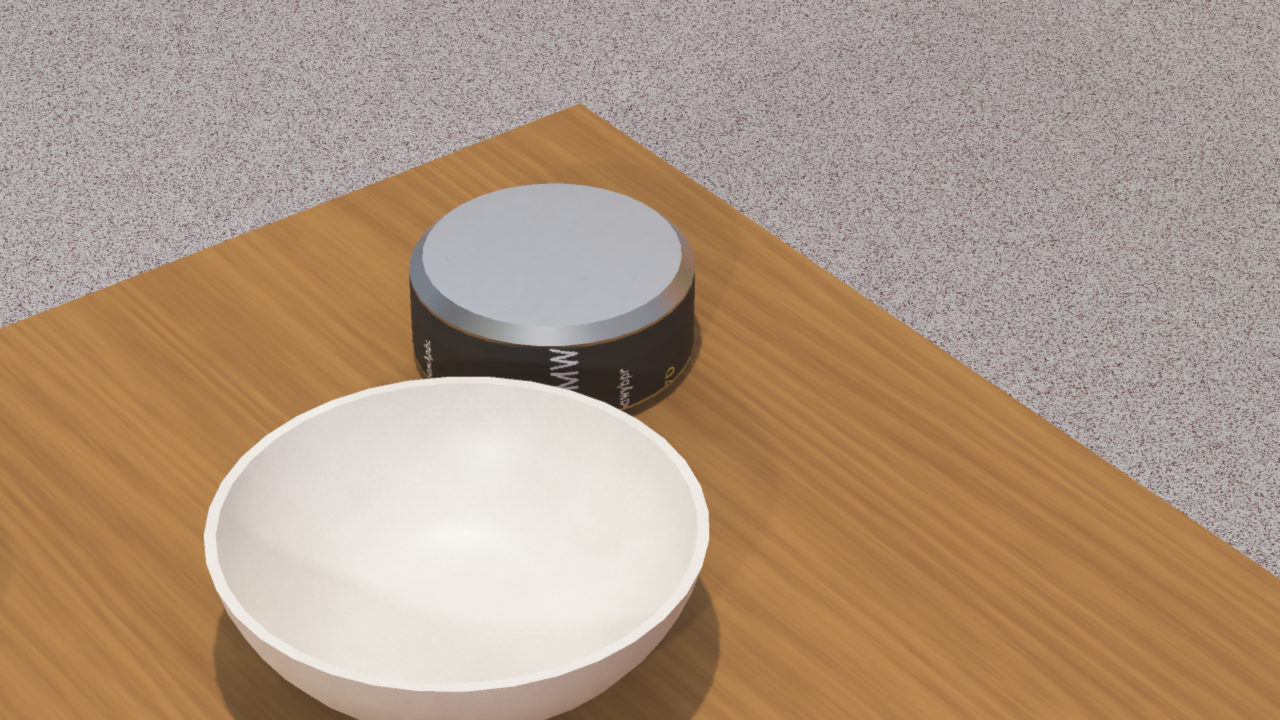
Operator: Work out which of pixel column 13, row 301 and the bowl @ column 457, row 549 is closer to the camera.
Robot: The bowl @ column 457, row 549.
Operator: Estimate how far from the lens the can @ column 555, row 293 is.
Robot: It's roughly 90.8 cm from the lens.
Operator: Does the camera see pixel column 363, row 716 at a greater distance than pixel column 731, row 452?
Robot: no
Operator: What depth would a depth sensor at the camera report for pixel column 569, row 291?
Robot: I'd estimate 90.8 cm.
